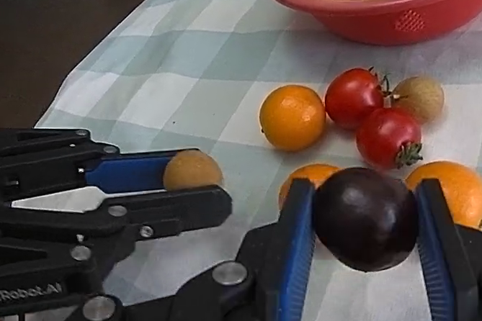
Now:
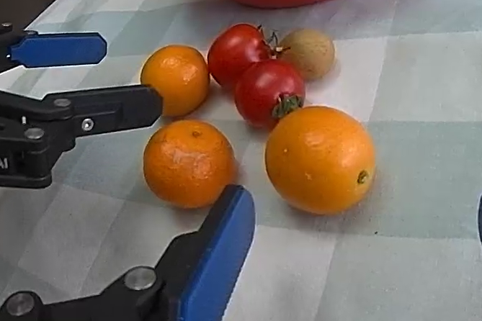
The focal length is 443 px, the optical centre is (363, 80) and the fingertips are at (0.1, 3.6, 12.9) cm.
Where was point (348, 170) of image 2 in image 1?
[472, 219]
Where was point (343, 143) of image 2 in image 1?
[466, 195]
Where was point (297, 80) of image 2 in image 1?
[414, 127]
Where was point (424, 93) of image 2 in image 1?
out of view
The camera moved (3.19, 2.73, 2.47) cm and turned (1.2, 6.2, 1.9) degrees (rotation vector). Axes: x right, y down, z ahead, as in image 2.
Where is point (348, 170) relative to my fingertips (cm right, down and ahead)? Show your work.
In image 1: (472, 219)
Lens distortion: too large to triangulate
Estimated depth ≈ 14.1 cm
Right of the camera = (x − centre x) × depth ÷ focal length = (348 − 363) × 14.1 ÷ 443 = -0.5 cm
Down from the camera = (y − centre y) × depth ÷ focal length = (170 − 80) × 14.1 ÷ 443 = 2.9 cm
Offset = (right, down, depth) − fingertips = (-0.5, 2.9, 14.1) − (0.1, 3.6, 12.9) = (-0.6, -0.7, 1.2) cm
Between the fingers? maybe
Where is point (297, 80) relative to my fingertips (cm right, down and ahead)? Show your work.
In image 1: (414, 127)
Lens distortion: small
With the camera's turn undone = (414, 127) rotated by (-1.2, -6.2, -1.9) degrees = (368, 135)
Parallax in x = 368 − 297 = 71 px
Pixels from centre = 368 − 363 = 5 px
Depth = (focal length × move right − pixels from centre × move ahead) ÷ parallax = (443 × 3.19 − 5 × 2.47) ÷ 71 = (1413.17 − 12.35) ÷ 71 = 1400.82 ÷ 71 = 19.7 cm
Right of the camera = (x − centre x) × depth ÷ focal length = (297 − 363) × 19.7 ÷ 443 = -2.9 cm
Down from the camera = (y − centre y) × depth ÷ focal length = (80 − 80) × 19.7 ÷ 443 = 0.0 cm
Offset = (right, down, depth) − fingertips = (-2.9, 0.0, 19.7) − (0.1, 3.6, 12.9) = (-3.0, -3.6, 6.8) cm
Between the fingers? no
